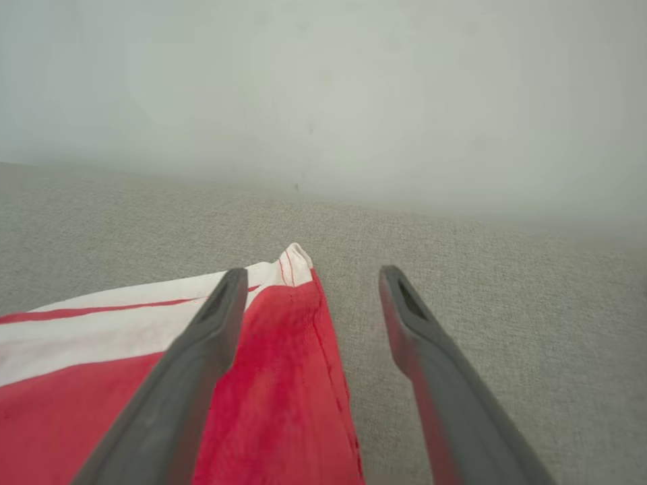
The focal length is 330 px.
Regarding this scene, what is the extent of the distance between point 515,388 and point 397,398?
0.06 metres

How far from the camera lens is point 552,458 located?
0.13 metres

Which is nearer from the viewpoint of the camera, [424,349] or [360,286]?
[424,349]

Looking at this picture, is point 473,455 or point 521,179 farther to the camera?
point 521,179

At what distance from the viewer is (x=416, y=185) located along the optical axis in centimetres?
39.7

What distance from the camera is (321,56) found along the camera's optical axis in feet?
1.10

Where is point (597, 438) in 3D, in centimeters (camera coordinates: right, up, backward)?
(11.8, -8.4, -13.0)

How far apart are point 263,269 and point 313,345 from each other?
7.0 centimetres

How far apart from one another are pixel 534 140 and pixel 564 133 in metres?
0.03

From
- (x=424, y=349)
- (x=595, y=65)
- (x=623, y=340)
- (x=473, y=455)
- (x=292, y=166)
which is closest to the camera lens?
(x=473, y=455)

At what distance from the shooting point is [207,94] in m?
0.40

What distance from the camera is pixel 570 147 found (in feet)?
1.06

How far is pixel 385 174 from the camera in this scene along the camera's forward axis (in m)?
0.40

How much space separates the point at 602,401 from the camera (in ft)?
0.47

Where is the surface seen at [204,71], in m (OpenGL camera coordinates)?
(-0.132, 0.190, -0.379)

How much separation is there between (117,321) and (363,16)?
315mm

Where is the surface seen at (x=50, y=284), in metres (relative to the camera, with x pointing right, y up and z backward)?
(-0.196, -0.030, -0.230)

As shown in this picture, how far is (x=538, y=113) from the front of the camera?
31.4 cm

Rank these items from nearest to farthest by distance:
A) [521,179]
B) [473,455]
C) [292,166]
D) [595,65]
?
[473,455]
[595,65]
[521,179]
[292,166]

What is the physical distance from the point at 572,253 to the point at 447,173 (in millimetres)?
185

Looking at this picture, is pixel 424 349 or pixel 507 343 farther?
pixel 507 343

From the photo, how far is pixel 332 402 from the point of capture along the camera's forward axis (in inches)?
5.81

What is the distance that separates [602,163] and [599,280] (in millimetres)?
195
